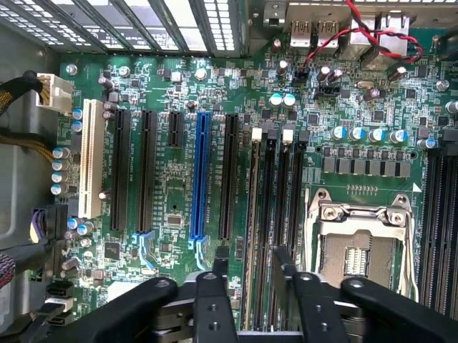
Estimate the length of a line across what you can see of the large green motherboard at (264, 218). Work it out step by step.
Actual size ≈ 20.1 cm
Endpoints: (258, 52), (268, 327)
Apparent size = √((268 − 258)² + (327 − 52)²) = 275 px
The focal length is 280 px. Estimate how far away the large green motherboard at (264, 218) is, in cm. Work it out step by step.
Depth = focal length × actual size / apparent size = 280 × 20.1 / 275 = 20.5 cm
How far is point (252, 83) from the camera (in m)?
0.205
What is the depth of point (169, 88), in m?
0.209
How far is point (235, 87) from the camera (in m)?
0.206
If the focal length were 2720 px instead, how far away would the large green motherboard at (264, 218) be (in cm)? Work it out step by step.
Depth = focal length × actual size / apparent size = 2720 × 20.1 / 275 = 198.8 cm
